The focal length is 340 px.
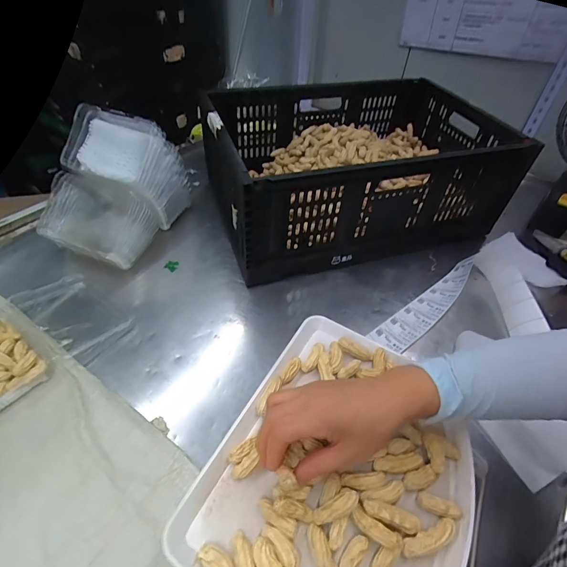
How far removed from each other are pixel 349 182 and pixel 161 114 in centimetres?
69.8

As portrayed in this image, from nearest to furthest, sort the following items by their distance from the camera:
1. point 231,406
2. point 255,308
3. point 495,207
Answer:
point 231,406
point 255,308
point 495,207

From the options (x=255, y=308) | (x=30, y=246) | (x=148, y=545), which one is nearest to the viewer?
(x=148, y=545)

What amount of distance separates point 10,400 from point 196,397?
0.812 feet

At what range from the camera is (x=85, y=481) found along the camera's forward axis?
0.41 metres

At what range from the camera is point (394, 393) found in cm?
29.0

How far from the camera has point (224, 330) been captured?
58.8cm

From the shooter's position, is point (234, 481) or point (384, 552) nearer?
point (384, 552)

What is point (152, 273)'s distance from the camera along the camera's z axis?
67.2 cm

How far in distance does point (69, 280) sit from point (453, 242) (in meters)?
0.80

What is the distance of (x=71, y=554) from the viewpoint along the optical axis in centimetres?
37.1

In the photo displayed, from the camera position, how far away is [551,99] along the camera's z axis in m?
0.83

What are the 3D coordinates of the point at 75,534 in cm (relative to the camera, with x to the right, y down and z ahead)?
(-23.4, 28.2, 38.2)

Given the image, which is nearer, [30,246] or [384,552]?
[384,552]

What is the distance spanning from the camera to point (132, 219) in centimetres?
62.8

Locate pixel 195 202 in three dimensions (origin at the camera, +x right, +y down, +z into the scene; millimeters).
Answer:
(-210, -194, 811)

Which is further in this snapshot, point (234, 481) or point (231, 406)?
point (231, 406)

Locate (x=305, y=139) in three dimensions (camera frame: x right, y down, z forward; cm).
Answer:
(5.4, -34.9, 82.1)

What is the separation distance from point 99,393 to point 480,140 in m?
0.91

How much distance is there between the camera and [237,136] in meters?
0.79

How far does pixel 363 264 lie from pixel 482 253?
0.24m

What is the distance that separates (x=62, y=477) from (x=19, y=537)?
2.49 inches

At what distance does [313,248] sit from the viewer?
654 mm
